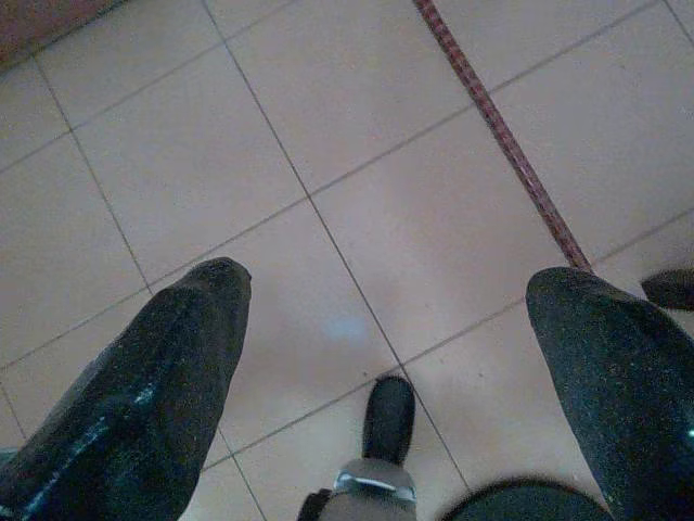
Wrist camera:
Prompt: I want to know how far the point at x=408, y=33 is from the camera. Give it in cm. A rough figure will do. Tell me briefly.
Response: The depth of the point at x=408, y=33 is 67 cm.

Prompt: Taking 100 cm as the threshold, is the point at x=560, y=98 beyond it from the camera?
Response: No

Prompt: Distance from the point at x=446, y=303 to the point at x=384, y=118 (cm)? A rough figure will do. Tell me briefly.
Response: Measured in 3D, the distance from the point at x=384, y=118 to the point at x=446, y=303 is 29 cm.

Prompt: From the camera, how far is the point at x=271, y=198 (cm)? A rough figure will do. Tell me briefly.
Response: In this image, the depth of the point at x=271, y=198 is roughly 68 cm.

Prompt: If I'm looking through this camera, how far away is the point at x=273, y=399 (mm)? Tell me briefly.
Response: The distance between the lens and the point at x=273, y=399 is 665 mm.

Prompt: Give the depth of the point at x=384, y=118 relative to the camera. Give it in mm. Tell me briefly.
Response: From the viewpoint of this photo, the point at x=384, y=118 is 667 mm away.

